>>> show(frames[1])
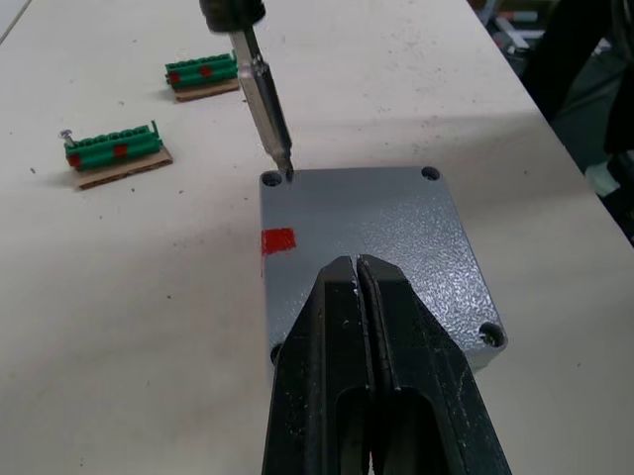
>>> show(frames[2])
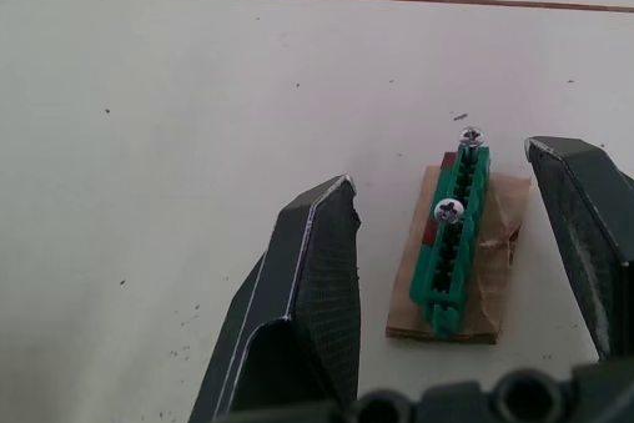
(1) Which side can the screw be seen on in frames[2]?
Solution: right
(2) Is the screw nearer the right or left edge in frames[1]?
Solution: left
